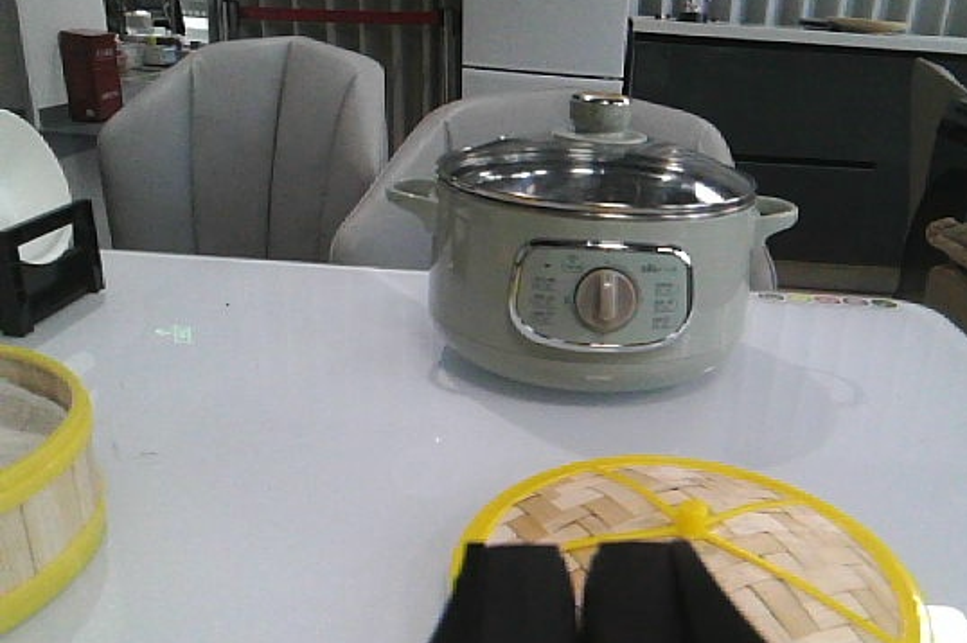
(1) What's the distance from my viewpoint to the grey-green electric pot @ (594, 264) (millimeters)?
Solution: 564
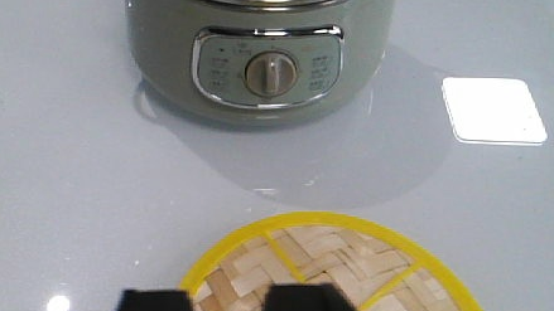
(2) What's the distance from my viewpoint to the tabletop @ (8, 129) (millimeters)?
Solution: 565
